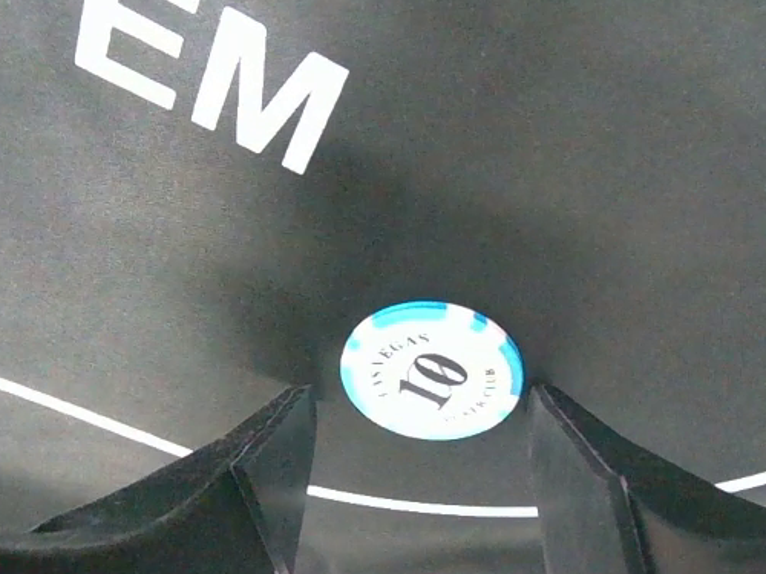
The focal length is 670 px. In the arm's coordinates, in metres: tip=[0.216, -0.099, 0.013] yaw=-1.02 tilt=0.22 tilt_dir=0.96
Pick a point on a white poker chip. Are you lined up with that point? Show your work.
White poker chip: pixel (429, 355)
Going straight down, the gripper lands at: (420, 393)
Gap right in the image ≈ 0.002 m
Gap up in the image ≈ 0.011 m
Image right, in the arm's axes = (cos(yaw), sin(yaw)) = (cos(-1.02), sin(-1.02)) = (0.523, -0.852)
Image up, in the arm's axes = (-sin(yaw), cos(yaw)) = (0.852, 0.523)
Move = gap right × image right + gap up × image up = 0.002 × (0.523, -0.852) + 0.011 × (0.852, 0.523) = (0.010, 0.004) m
Goal = tip + move = (0.216, -0.099) + (0.010, 0.004) = (0.226, -0.095) m
Distance to move = √(0.010² + 0.004²) = 0.011 m
Lined up (within 0.02 m)? 0.011 < 0.02, so yes
